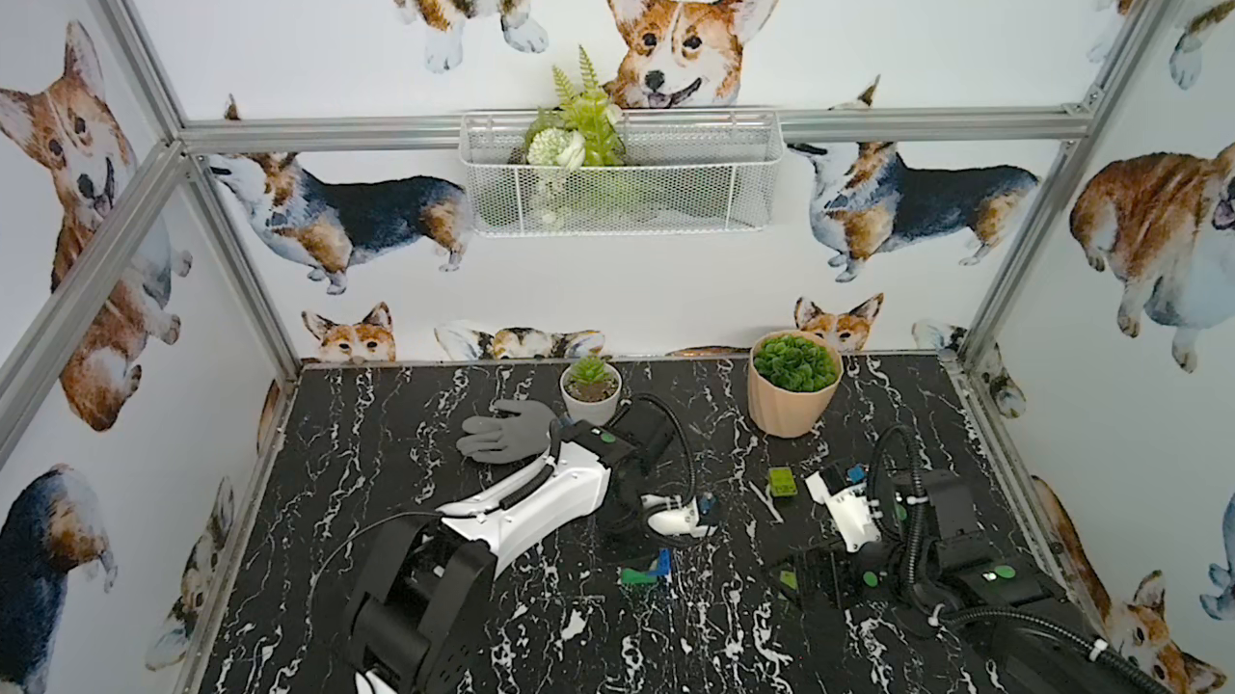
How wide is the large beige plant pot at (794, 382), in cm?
13.6
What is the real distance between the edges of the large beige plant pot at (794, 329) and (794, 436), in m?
0.165
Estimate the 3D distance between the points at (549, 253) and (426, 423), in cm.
33.5
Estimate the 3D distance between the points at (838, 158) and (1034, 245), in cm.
34.0
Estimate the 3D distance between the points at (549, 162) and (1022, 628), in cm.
68.3
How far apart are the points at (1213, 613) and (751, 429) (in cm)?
59.7
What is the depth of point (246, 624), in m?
0.943
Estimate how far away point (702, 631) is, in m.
0.930
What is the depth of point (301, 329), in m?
1.223
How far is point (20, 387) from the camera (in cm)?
64.8
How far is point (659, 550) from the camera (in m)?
0.832
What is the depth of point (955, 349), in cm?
128.6
